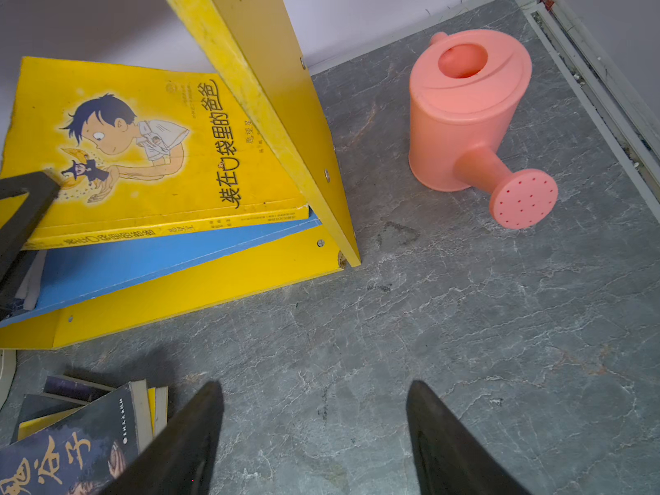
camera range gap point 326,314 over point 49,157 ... 14.7 centimeters
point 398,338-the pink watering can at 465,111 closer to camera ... the pink watering can at 465,111
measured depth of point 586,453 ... 24.8 centimeters
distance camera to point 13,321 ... 28.0 centimeters
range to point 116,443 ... 29.2 centimeters
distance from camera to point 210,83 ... 24.2 centimeters
